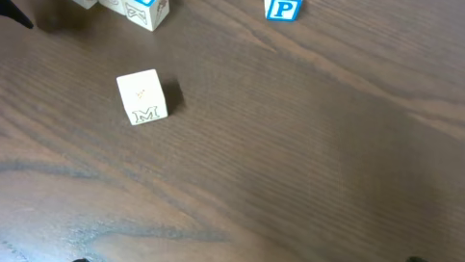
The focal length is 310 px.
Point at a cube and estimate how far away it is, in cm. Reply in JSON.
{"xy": [154, 11], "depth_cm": 27.3}
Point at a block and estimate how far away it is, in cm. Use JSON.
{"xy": [140, 86], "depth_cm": 23.9}
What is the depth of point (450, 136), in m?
0.303
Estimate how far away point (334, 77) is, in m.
0.303
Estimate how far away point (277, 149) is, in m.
0.272
